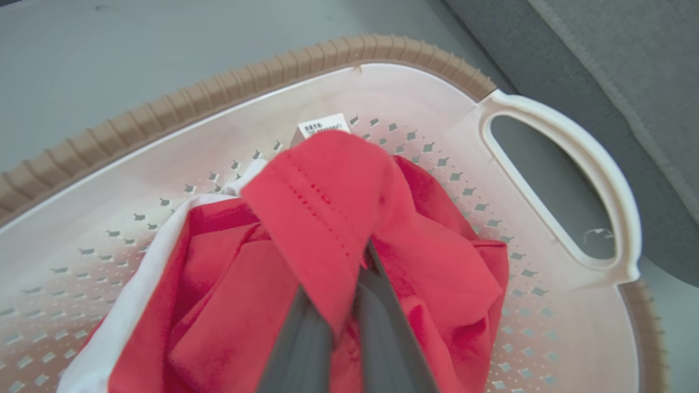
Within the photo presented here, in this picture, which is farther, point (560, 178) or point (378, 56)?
point (560, 178)

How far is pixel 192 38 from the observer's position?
0.29 meters

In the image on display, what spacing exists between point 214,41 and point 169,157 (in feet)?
0.79

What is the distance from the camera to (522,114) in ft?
0.38

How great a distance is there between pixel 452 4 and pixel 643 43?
0.545ft

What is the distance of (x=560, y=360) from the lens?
14.6 centimetres

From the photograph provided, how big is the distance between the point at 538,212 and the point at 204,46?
32.8 cm

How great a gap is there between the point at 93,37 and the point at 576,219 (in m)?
0.54

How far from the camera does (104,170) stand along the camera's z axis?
10.4 centimetres

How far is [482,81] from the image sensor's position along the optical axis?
4.93 inches

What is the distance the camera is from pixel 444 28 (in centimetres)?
36.4

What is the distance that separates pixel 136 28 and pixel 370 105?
281 millimetres

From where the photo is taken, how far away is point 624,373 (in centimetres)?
12.2

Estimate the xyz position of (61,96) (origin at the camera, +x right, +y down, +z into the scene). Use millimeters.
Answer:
(-249, -87, 236)

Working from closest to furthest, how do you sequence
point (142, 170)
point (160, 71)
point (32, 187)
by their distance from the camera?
point (32, 187), point (142, 170), point (160, 71)

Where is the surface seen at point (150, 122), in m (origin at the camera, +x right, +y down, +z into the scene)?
(-0.071, -0.026, 0.101)

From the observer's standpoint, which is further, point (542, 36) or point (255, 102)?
point (542, 36)

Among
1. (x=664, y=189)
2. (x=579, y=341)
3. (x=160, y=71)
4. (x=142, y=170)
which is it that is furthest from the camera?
(x=160, y=71)

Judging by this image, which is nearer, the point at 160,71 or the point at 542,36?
the point at 542,36

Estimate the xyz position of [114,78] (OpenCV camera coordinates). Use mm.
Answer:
(-215, -108, 254)

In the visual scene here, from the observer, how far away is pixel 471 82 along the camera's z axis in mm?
127

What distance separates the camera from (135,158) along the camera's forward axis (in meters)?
0.11

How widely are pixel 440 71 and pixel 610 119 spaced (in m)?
0.20
